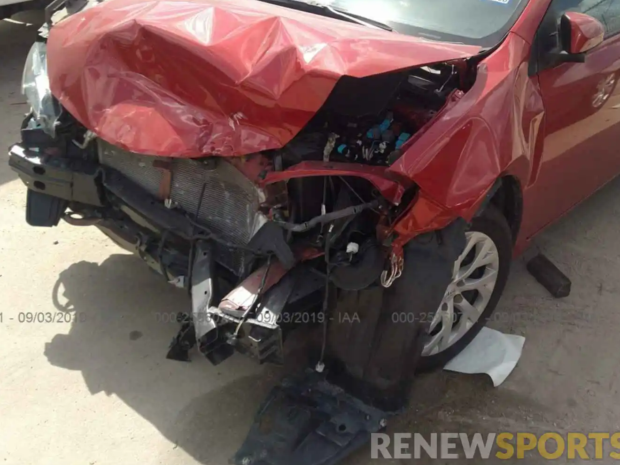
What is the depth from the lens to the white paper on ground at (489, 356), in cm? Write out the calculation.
Edge pixels: (443, 369), (524, 337)
True span across the view ≈ 38.8 cm
Span in the image = sqrt((524 - 443)^2 + (369 - 337)^2) = 87 px
Focal length ≈ 670 px
Distance = focal length * true span / span in the image = 670 * 38.8 / 87 = 298.8 cm
